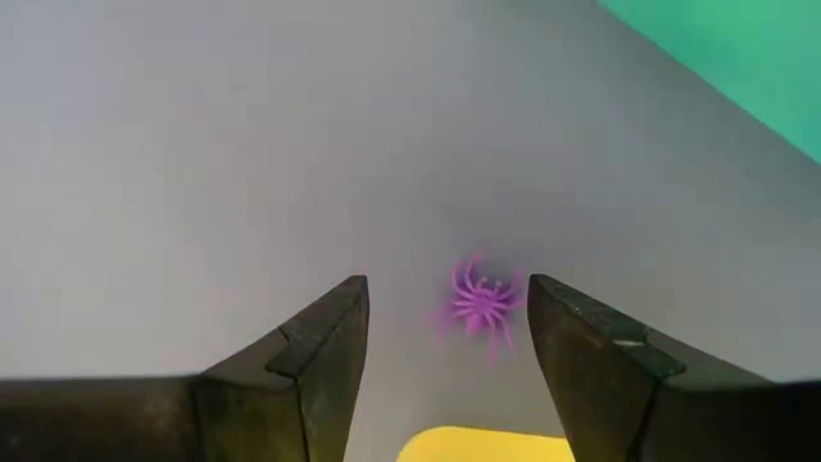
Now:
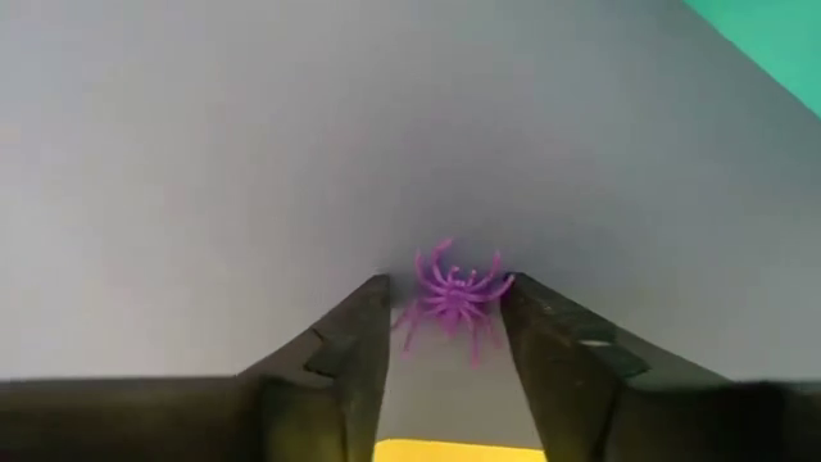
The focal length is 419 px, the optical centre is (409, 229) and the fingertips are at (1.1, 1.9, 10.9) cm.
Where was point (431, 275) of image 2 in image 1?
[464, 284]
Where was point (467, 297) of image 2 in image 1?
[492, 303]
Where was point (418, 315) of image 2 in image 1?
[447, 316]
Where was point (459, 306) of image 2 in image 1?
[485, 310]
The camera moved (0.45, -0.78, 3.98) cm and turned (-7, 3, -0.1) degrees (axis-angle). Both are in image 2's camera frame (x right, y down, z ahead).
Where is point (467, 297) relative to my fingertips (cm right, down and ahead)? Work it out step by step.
Match in image 1: (492, 303)
Lens distortion: small
Corrected for the turn = (492, 303) rotated by (7, -3, 0.1) degrees = (468, 251)
Parallax in y = 251 - 297 = -46 px
Pixels from centre = 251 - 229 = 22 px
Depth = (focal length * move down - pixels from centre * move ahead) / parallax = (419 * (-0.78) - 22 * 3.98) / (-46) = (-326.82 - 87.56) / (-46) = -414.38 / (-46) = 9.0 cm
Right of the camera = (x - centre x) * depth / focal length = (467 - 409) * 9.0 / 419 = 1.2 cm
Down from the camera = (y - centre y) * depth / focal length = (297 - 229) * 9.0 / 419 = 1.5 cm
Offset = (right, down, depth) - fingertips = (1.2, 1.5, 9.0) - (1.1, 1.9, 10.9) = (0.1, -0.4, -1.9) cm
Between the fingers? maybe
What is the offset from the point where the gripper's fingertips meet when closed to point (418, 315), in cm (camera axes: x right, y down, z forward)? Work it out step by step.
Match in image 1: (447, 316)
Lens distortion: small
Corrected for the turn = (447, 316) rotated by (7, -3, 0.1) degrees = (424, 264)
Parallax in y = 264 - 315 = -51 px
Pixels from centre = 264 - 229 = 35 px
Depth = (focal length * move down - pixels from centre * move ahead) / parallax = (419 * (-0.78) - 35 * 3.98) / (-51) = (-326.82 - 139.3) / (-51) = -466.12 / (-51) = 9.1 cm
Right of the camera = (x - centre x) * depth / focal length = (418 - 409) * 9.1 / 419 = 0.2 cm
Down from the camera = (y - centre y) * depth / focal length = (315 - 229) * 9.1 / 419 = 1.9 cm
Offset = (right, down, depth) - fingertips = (0.2, 1.9, 9.1) - (1.1, 1.9, 10.9) = (-0.9, 0.0, -1.8) cm
Between the fingers? yes
